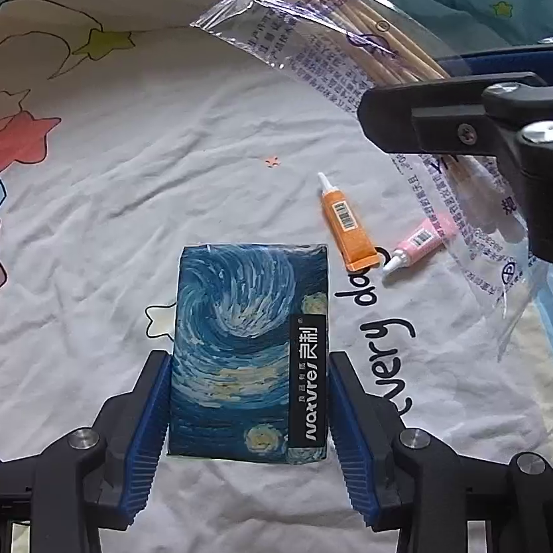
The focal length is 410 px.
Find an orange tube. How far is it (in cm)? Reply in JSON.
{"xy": [346, 226], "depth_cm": 27.0}
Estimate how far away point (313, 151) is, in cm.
31.0
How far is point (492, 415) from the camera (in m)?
0.22
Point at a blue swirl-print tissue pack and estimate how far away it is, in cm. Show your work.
Location: (250, 349)
Endpoints: (172, 353), (326, 354)
Span in pixels = √((326 - 172)² + (354 - 353)²) = 154 px
True span ≈ 4.3 cm
Depth = focal length · true span / span in pixels = 410 · 4.3 / 154 = 11.4 cm
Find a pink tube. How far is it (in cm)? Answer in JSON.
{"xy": [419, 246], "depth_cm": 26.5}
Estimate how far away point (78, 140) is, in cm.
31.6
